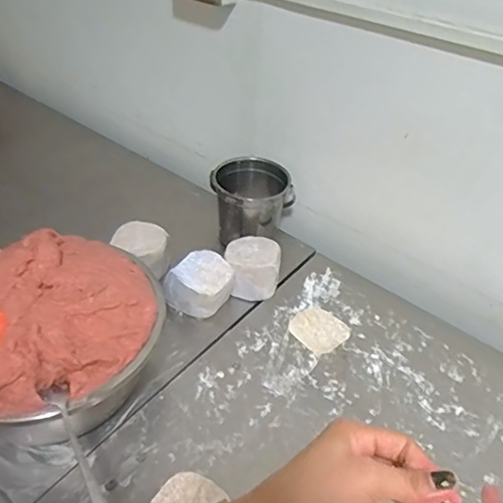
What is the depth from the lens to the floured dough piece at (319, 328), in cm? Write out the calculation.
Opposite edges: (299, 311), (338, 347)
Physical size across the view ≈ 8.2 cm
Apparent size = √((338 − 299)² + (347 − 311)²) = 53 px
Focal length ≈ 510 px
Depth = focal length × physical size / apparent size = 510 × 8.2 / 53 = 78.9 cm
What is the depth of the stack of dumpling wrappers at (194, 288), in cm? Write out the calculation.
Opposite edges: (162, 284), (233, 284)
Physical size across the view ≈ 11.1 cm
Apparent size = 233 − 162 = 71 px
Depth = focal length × physical size / apparent size = 510 × 11.1 / 71 = 79.7 cm
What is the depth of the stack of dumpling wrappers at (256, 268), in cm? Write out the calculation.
Opposite edges: (252, 236), (252, 301)
Physical size across the view ≈ 10.9 cm
Apparent size = 301 − 236 = 65 px
Depth = focal length × physical size / apparent size = 510 × 10.9 / 65 = 85.5 cm
